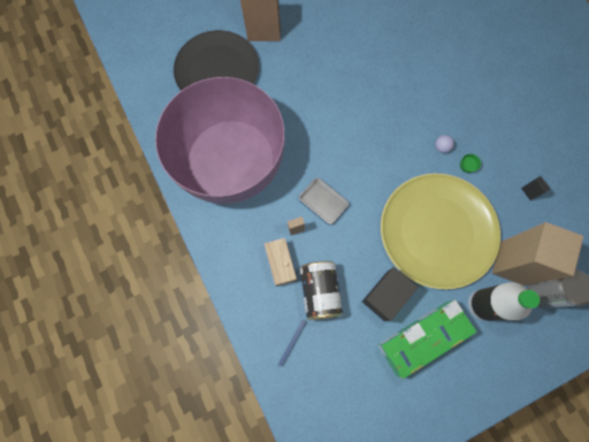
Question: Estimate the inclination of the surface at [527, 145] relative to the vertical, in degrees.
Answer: 90°

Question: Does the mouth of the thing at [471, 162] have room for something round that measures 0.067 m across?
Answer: No

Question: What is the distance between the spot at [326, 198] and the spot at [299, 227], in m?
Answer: 0.109 m

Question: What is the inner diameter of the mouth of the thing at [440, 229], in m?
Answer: 0.244 m

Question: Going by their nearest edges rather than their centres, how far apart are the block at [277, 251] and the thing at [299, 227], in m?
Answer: 0.017 m

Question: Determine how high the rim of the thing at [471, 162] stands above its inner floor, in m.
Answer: 0.015 m

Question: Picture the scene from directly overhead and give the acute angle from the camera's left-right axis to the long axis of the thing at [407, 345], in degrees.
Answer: 30°

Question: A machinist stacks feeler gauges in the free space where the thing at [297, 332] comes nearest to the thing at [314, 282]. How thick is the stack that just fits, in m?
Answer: 0.011 m

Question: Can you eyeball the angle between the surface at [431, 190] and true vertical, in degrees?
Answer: 75°

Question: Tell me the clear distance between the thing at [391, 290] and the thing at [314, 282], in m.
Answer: 0.045 m

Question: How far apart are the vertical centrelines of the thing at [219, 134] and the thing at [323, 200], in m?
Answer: 0.234 m

